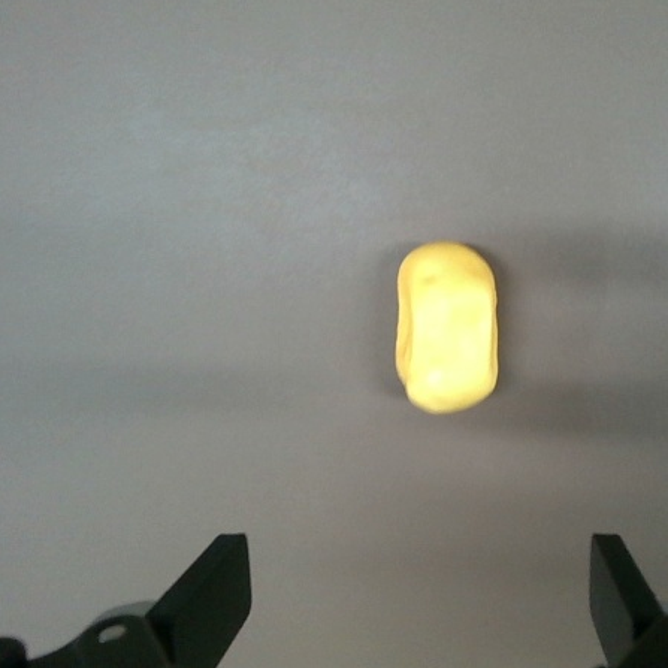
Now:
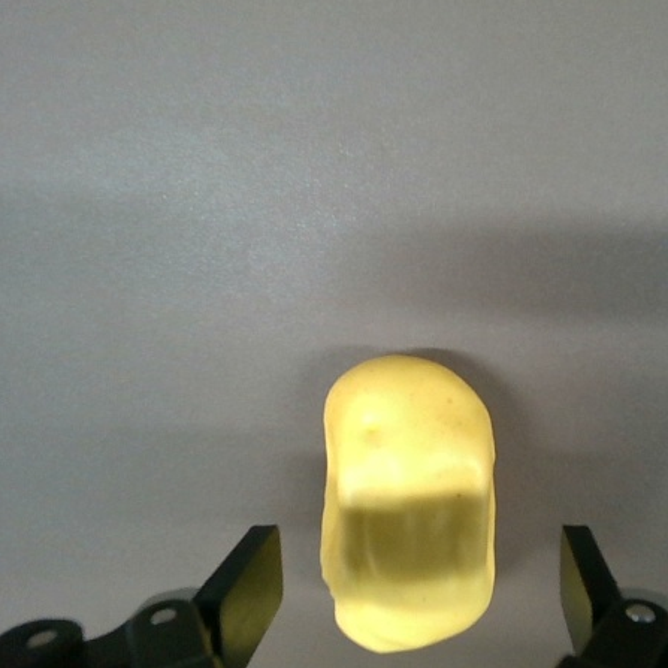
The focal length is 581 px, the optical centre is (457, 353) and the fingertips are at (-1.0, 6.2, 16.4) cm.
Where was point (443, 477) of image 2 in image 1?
[467, 298]
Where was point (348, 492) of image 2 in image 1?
[415, 310]
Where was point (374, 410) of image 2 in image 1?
[430, 266]
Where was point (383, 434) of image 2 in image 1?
[435, 278]
